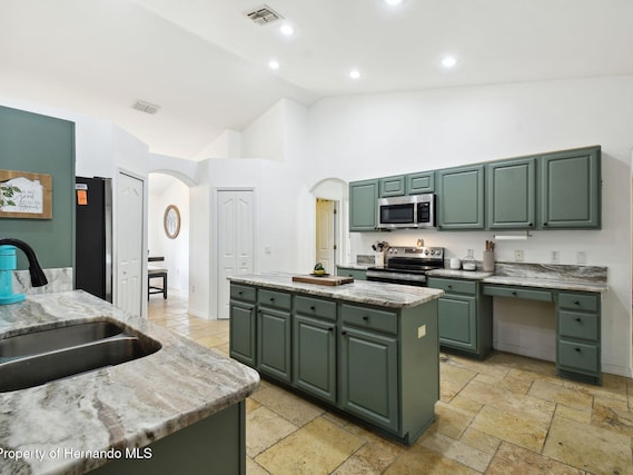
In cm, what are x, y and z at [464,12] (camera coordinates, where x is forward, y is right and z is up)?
(257, 114, 174)

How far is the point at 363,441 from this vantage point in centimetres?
213

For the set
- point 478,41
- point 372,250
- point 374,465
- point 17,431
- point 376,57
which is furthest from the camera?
point 372,250

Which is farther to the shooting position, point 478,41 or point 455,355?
point 455,355

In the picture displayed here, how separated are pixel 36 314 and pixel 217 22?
3.16m

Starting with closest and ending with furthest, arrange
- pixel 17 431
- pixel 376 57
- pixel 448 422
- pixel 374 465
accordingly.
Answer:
pixel 17 431
pixel 374 465
pixel 448 422
pixel 376 57

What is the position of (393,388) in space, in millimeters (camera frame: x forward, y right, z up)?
(2035, 471, -935)

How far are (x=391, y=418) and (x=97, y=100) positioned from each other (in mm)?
5514

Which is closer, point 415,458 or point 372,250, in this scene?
point 415,458

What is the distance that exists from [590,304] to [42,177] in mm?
4426

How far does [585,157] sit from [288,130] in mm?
3976

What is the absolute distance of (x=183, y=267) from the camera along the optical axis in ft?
26.0

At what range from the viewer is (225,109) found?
5.51m

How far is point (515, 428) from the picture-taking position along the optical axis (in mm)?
2300

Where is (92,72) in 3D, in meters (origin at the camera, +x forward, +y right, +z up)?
(4.15, -2.91, 2.14)

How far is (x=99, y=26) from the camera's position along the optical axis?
3.56 metres

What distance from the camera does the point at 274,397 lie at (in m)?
2.67

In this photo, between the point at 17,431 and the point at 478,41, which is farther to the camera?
the point at 478,41

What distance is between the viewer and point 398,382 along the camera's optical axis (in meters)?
2.01

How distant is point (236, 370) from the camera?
38.9 inches

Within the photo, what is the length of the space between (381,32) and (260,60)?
1.70 meters

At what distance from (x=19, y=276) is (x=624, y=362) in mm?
5038

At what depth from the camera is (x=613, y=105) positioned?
3.22 meters
